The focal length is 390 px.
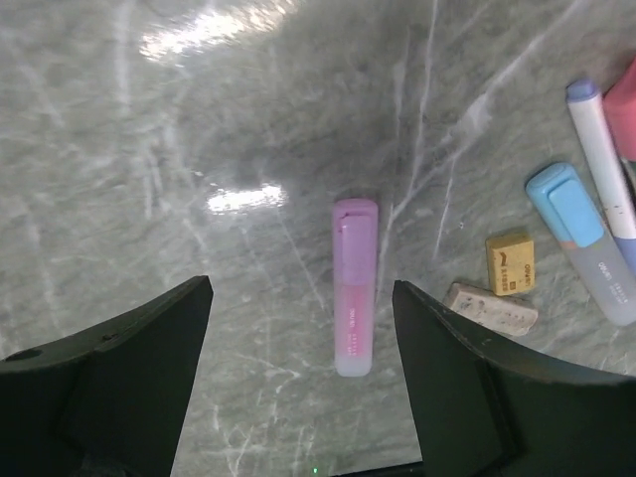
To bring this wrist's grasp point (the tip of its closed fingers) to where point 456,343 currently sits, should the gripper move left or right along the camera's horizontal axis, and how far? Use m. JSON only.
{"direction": "right", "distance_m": 0.037}

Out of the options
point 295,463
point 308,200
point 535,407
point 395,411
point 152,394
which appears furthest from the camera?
point 295,463

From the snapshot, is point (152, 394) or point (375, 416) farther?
point (375, 416)

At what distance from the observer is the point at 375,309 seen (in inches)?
9.51

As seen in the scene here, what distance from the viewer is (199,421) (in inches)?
11.27

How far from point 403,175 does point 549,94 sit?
0.254 ft

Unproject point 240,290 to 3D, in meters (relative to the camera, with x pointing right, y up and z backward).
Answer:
(-0.046, -0.030, -0.234)

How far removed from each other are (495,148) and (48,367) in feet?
0.661

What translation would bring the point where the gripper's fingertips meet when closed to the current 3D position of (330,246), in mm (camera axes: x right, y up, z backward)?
(14, 14, -73)

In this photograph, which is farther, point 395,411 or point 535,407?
point 395,411

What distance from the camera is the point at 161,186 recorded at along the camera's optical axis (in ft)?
0.669

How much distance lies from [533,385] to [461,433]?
0.108 feet

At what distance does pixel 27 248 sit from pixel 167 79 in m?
0.130

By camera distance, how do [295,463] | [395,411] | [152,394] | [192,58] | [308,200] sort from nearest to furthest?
[152,394] → [192,58] → [308,200] → [395,411] → [295,463]

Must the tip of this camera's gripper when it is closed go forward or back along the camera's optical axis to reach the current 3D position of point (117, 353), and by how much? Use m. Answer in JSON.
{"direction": "back", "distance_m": 0.068}

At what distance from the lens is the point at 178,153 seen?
0.196m

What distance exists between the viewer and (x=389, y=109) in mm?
188

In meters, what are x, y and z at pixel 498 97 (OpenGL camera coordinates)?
(0.087, 0.069, -0.186)

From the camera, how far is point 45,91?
182 millimetres

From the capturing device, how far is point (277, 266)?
22.7 cm

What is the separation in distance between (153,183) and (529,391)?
7.66 inches

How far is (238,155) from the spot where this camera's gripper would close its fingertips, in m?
0.084

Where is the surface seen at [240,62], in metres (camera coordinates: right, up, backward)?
(-0.035, 0.082, -0.177)

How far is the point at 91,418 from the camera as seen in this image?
72 millimetres

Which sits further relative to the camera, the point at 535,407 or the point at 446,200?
the point at 446,200

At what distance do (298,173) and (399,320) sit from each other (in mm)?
97

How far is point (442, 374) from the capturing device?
0.306ft
